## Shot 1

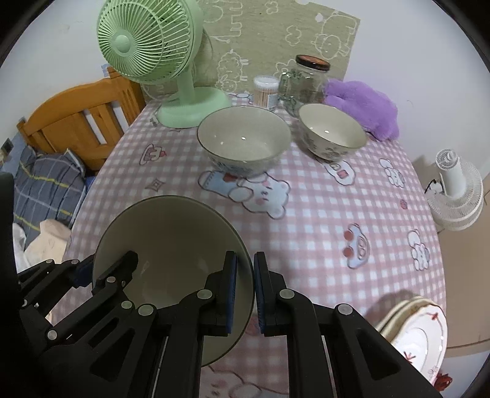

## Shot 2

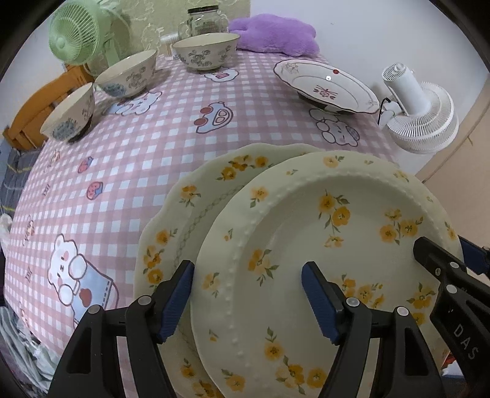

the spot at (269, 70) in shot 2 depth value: 27.6 cm
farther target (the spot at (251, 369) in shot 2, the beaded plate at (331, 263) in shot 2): The beaded plate at (331, 263) in shot 2
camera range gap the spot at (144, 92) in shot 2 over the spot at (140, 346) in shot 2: 20.9 cm
